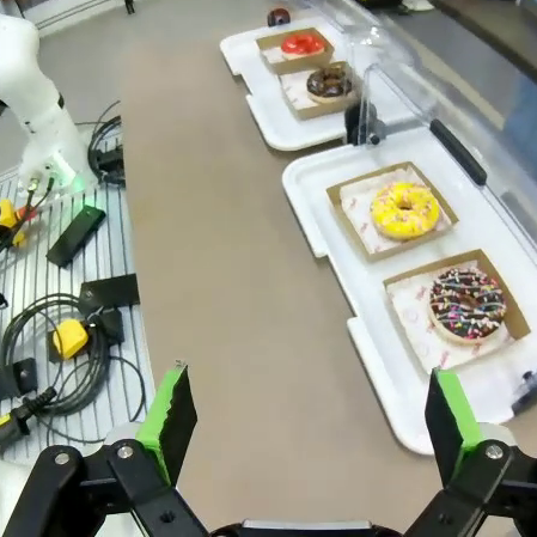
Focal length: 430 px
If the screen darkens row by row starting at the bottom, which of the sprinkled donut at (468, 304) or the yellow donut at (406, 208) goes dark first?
the sprinkled donut
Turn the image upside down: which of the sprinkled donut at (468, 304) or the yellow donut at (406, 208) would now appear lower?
the yellow donut
